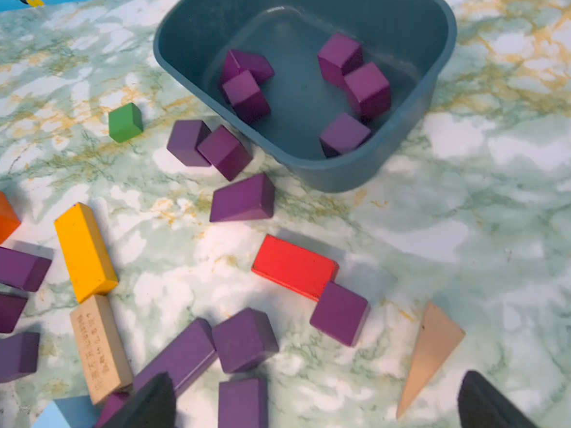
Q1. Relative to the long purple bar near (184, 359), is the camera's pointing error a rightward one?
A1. yes

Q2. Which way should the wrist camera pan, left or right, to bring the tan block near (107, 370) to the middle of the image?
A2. left

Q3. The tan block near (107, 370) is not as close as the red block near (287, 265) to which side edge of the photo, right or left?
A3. right

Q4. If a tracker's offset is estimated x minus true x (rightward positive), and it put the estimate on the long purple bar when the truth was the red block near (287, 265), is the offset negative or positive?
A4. negative

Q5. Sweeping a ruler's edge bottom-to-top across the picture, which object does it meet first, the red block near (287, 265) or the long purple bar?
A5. the long purple bar

